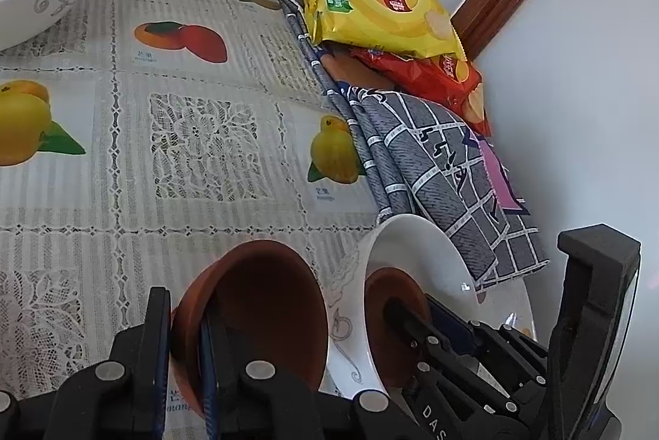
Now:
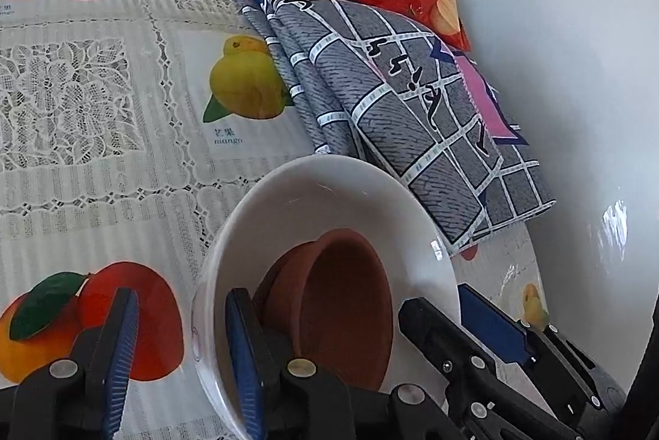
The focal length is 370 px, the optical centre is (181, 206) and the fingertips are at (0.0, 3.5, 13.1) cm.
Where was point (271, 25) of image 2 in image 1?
[353, 110]
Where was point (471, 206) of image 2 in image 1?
[489, 257]
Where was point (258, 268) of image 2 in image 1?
[365, 298]
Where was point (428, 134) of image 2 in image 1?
[464, 205]
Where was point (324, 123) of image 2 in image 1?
[390, 191]
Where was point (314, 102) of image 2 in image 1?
[384, 175]
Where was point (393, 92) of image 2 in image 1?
[440, 172]
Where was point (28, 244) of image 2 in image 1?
[192, 258]
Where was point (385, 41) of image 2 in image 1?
[431, 129]
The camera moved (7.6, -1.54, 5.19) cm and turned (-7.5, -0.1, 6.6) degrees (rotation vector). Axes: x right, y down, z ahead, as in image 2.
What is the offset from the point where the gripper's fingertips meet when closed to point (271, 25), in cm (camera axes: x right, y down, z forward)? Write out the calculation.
Same point in image 1: (353, 110)
Lens distortion: too large to triangulate
Depth ≈ 21.8 cm
Right of the camera ≈ 6.0 cm
Down from the camera ≈ -11.9 cm
From the fingertips = (right, down, depth) - fingertips = (6.0, -11.9, 21.8) - (0.0, 3.5, 13.1) = (6.0, -15.4, 8.7) cm
If I closed now, would that point be between the fingertips? no
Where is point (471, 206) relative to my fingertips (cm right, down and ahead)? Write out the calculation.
Same point in image 1: (489, 257)
Lens distortion: too large to triangulate
Depth ≈ 14.3 cm
Right of the camera ≈ 14.5 cm
Down from the camera ≈ 0.0 cm
From the fingertips = (right, down, depth) - fingertips = (14.5, 0.0, 14.3) - (0.0, 3.5, 13.1) = (14.5, -3.5, 1.2) cm
If I closed now, would that point be between the fingertips? no
